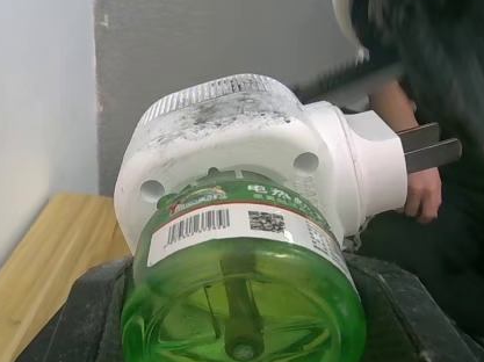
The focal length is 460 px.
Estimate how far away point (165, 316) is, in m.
0.077
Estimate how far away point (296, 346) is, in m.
0.081
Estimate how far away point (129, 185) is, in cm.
10.3
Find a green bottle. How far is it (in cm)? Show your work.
Location: (245, 317)
Edges: (128, 298), (358, 298)
Size in the image = 358 - 128 = 230 px
True size ≈ 3.8 cm
Distance = focal length × true size / size in the image = 460 × 3.8 / 230 = 7.6 cm
